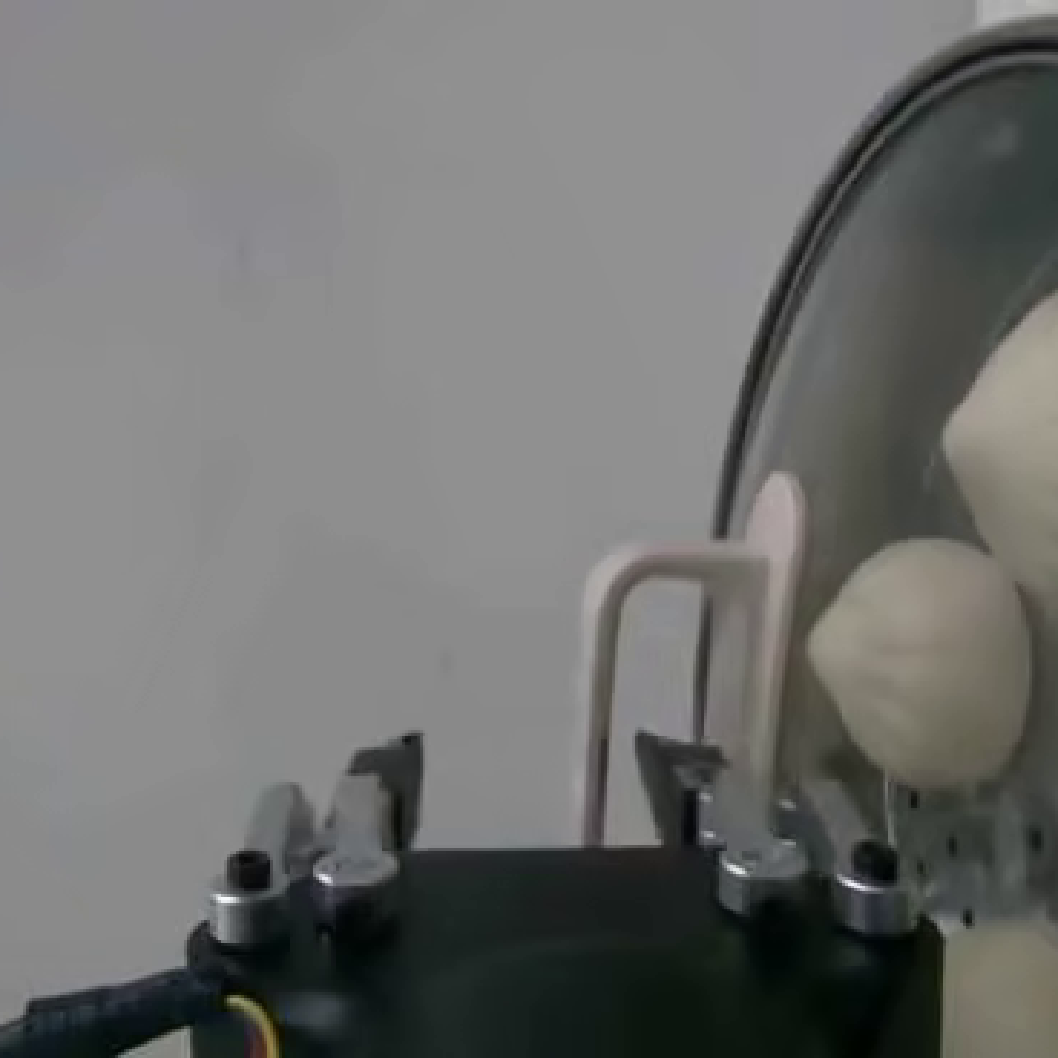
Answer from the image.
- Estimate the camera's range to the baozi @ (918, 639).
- 27.3 cm.
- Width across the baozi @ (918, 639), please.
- 5.8 cm.
